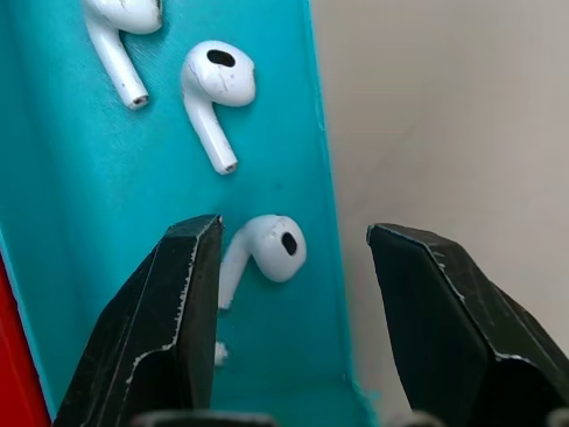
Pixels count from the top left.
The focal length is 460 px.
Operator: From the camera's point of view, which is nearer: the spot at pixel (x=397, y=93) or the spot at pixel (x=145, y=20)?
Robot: The spot at pixel (x=145, y=20).
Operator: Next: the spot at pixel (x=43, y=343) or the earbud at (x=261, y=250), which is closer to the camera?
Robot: The spot at pixel (x=43, y=343).
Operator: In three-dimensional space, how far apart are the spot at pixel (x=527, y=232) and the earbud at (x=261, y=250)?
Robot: 8.2cm.
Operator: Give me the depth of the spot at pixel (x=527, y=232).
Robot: 14.1cm.
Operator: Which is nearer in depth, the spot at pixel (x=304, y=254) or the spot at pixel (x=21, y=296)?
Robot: The spot at pixel (x=21, y=296).
